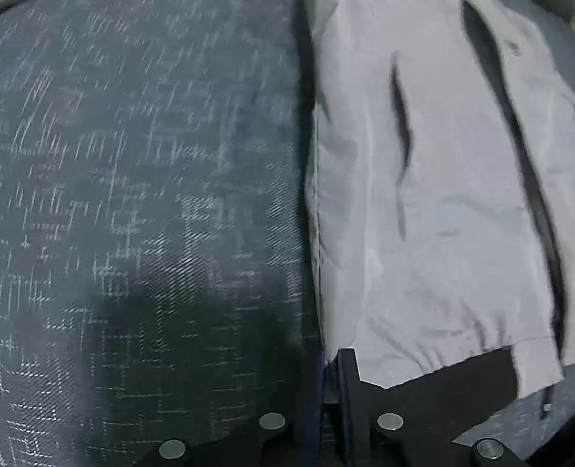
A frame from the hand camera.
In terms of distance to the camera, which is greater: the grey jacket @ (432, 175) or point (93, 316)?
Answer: the grey jacket @ (432, 175)
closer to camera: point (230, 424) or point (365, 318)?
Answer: point (230, 424)
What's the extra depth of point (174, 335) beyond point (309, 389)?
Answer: 0.027 meters
